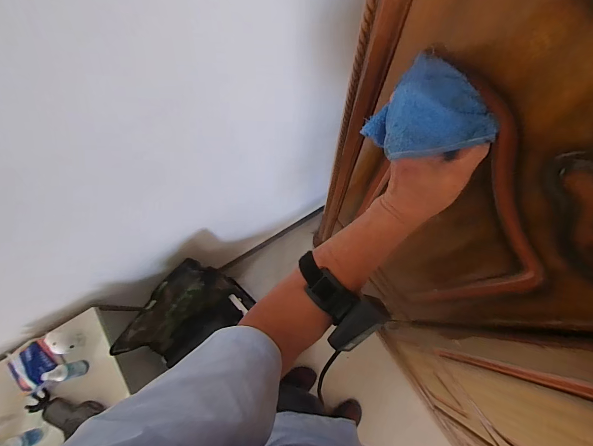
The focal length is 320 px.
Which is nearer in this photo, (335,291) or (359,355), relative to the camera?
(335,291)

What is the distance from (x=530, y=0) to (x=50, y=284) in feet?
3.44

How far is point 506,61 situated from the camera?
240mm

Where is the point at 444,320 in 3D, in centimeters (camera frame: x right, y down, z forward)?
(34.1, 22.6, 72.9)

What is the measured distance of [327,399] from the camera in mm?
1710

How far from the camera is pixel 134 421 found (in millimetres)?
232

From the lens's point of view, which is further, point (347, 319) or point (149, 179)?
point (149, 179)

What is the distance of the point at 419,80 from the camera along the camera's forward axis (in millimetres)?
284

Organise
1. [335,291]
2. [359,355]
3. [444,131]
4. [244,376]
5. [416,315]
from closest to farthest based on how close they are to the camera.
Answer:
[444,131]
[244,376]
[335,291]
[416,315]
[359,355]

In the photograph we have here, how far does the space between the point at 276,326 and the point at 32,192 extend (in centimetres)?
56.3

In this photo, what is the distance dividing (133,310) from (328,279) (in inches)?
35.69

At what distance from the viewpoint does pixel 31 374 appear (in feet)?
2.82

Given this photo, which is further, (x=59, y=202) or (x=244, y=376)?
(x=59, y=202)

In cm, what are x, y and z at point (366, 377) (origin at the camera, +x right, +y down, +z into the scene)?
(37.9, 83.2, 170.5)

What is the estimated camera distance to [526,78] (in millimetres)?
236

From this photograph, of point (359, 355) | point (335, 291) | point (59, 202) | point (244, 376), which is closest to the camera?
point (244, 376)

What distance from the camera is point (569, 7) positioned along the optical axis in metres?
0.19

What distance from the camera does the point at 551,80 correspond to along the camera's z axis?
0.726 ft

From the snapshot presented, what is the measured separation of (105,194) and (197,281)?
1.289 ft

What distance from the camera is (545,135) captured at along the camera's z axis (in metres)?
0.25

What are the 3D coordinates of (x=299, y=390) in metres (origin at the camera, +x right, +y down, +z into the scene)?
(0.013, 0.664, 1.257)

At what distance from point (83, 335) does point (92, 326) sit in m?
0.03

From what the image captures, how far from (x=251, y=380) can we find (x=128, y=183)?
790 millimetres
